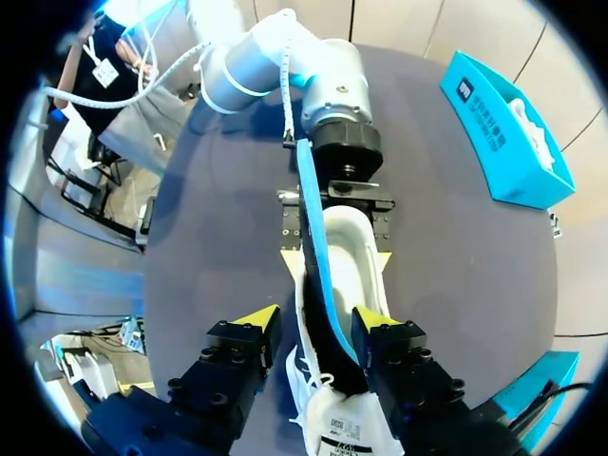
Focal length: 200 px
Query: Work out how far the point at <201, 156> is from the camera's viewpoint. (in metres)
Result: 0.300 m.
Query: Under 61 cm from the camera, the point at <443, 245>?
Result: Yes.
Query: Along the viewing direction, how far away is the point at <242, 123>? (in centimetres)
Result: 31.7 cm.
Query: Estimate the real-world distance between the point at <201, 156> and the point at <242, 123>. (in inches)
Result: 3.8 in.
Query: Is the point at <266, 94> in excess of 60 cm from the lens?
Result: No.
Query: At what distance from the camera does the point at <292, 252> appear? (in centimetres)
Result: 20.6 cm.
